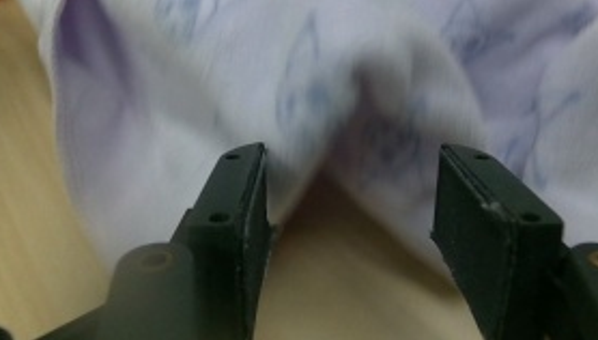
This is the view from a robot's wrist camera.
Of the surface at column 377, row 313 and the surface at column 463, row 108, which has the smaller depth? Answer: surface at column 463, row 108
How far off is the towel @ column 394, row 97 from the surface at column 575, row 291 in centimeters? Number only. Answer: 5.3
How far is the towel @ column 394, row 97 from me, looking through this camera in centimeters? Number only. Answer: 10.3
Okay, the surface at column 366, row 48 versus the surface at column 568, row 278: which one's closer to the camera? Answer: surface at column 568, row 278
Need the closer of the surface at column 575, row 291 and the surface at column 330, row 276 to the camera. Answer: surface at column 575, row 291
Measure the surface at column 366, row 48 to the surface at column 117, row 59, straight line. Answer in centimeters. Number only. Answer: 10.6
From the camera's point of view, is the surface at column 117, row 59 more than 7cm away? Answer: Yep
